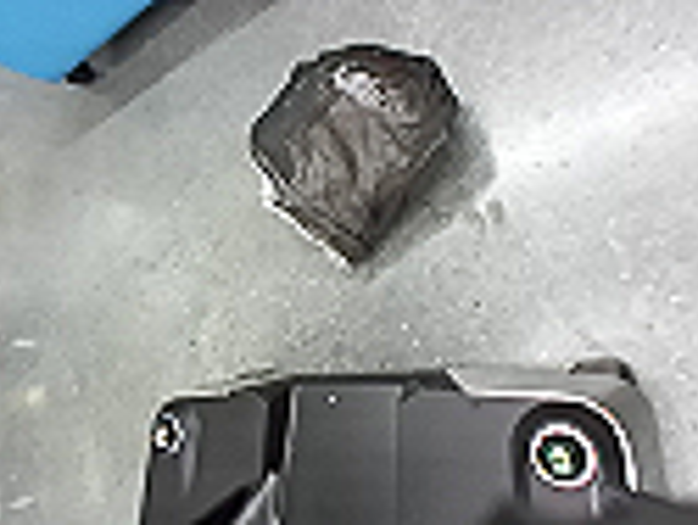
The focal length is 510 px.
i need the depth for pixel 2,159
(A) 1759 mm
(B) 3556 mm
A

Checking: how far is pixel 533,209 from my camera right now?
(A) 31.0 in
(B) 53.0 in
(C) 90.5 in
A

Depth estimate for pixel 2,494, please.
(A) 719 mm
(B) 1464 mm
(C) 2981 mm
B

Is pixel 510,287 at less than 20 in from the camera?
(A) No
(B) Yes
A

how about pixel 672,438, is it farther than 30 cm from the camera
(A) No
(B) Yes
B

